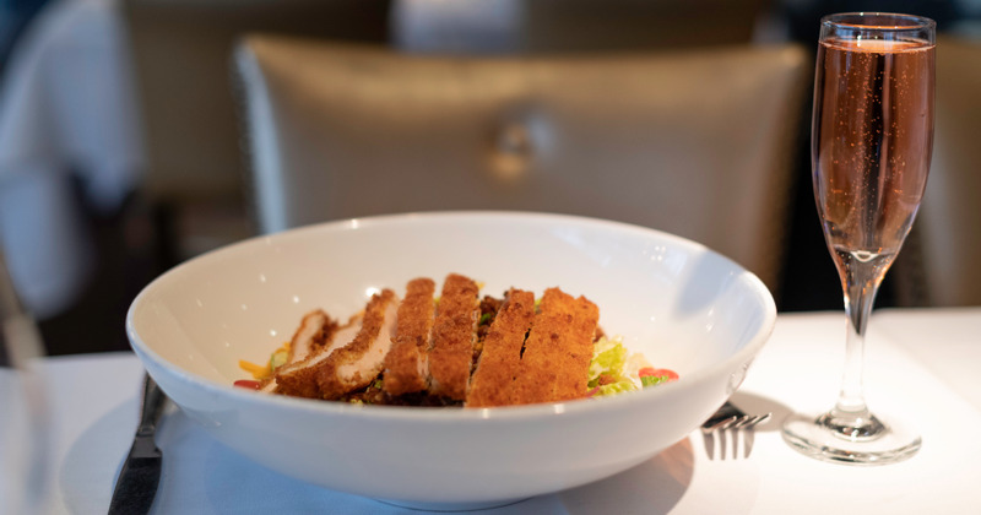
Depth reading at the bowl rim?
approximately 47.3 cm
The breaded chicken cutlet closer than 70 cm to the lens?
yes
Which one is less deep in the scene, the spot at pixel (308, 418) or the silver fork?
the spot at pixel (308, 418)
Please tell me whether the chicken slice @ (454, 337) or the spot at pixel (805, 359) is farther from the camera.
the spot at pixel (805, 359)
